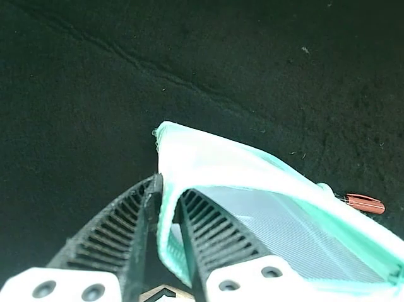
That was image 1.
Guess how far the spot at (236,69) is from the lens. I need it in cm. 29.8 centimetres.
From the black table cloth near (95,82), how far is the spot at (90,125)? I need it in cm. 4.7 centimetres.
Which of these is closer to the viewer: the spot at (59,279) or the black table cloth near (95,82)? The spot at (59,279).
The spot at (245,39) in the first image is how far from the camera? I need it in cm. 30.0 centimetres.
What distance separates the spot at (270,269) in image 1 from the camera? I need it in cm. 8.1 centimetres.
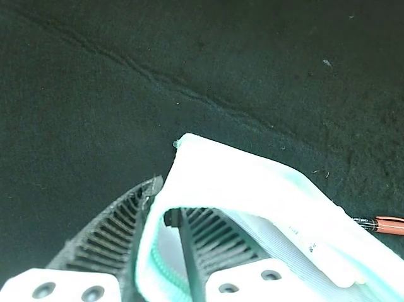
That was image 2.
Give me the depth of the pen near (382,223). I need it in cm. 24.1 centimetres.
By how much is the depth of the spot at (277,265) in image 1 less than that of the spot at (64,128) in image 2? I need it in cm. 19.0 centimetres.
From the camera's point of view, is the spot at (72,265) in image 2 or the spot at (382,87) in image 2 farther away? The spot at (382,87) in image 2.
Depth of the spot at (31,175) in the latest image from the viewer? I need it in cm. 27.1 centimetres.
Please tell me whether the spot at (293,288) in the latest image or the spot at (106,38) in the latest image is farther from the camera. The spot at (106,38) in the latest image.
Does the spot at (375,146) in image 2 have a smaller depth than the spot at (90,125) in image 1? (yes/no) Yes.
